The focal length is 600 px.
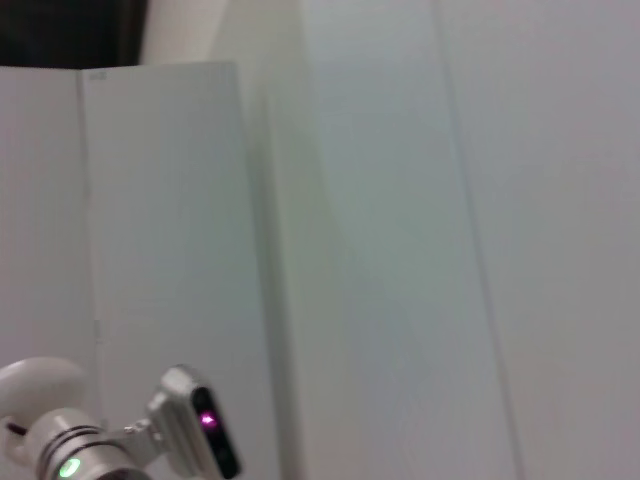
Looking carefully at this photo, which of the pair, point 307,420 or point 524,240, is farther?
point 307,420

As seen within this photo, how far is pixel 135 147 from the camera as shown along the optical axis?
1.26 metres

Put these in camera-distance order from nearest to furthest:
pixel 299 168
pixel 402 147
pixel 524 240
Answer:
pixel 524 240 → pixel 402 147 → pixel 299 168

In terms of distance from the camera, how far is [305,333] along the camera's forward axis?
1.05 m

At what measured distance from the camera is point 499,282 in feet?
1.81

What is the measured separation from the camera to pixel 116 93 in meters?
1.27

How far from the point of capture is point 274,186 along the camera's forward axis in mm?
1172

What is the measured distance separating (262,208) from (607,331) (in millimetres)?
896

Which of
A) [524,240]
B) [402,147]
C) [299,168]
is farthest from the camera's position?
[299,168]

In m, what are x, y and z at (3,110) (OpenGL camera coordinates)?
(-0.654, 0.266, -1.238)

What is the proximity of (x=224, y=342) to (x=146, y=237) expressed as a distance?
10.55 inches

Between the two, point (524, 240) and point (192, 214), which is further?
point (192, 214)

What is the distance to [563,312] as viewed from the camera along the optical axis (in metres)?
0.48

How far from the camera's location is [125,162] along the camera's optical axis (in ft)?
4.13

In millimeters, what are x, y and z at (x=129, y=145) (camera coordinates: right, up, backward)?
(-409, 200, -1264)

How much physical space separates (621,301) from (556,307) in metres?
0.06

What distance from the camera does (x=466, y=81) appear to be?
0.58 metres

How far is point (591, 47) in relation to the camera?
44.1 cm

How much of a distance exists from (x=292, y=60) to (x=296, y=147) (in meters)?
0.14

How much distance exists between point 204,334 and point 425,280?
2.240 ft

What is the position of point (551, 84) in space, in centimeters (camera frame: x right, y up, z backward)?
(17.6, 12.3, -47.9)

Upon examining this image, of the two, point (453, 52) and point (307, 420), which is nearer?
point (453, 52)

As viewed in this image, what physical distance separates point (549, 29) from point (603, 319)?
22.7 centimetres
